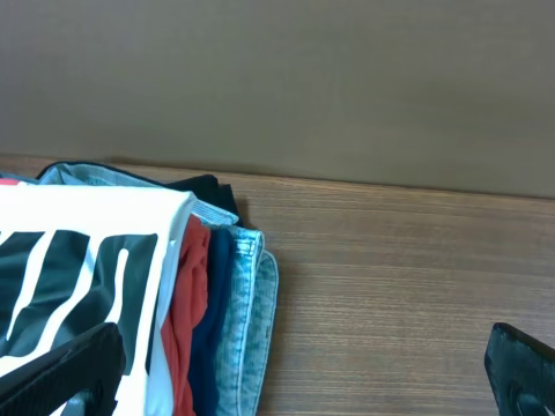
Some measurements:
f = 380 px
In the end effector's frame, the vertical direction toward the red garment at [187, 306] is down.
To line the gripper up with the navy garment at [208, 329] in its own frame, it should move 74 millimeters to the left and 133 millimeters down.
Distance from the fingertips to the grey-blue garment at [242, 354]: 220 millimeters.
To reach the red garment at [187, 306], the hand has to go left.
